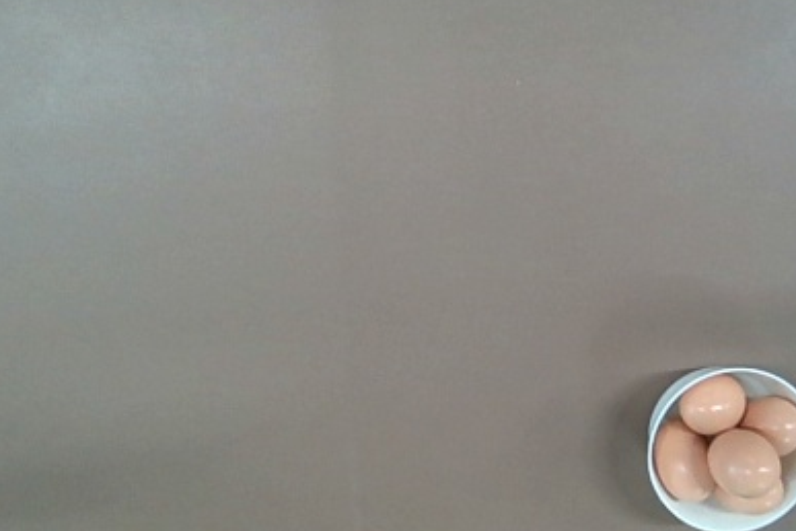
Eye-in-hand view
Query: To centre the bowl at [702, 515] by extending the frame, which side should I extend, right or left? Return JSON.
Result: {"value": "right"}
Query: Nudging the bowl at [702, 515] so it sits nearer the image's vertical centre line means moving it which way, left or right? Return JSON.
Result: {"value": "left"}
